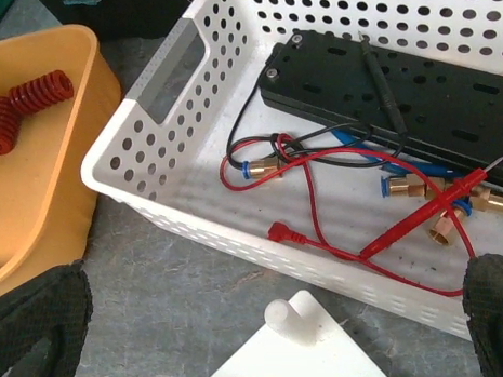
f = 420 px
The large spring at column 31, row 96 measures 28 millimetres across.
Of the white perforated basket and the large spring at column 31, row 96, nearest the camera position is the white perforated basket.
The estimated length of the large spring at column 31, row 96 is 56 millimetres.
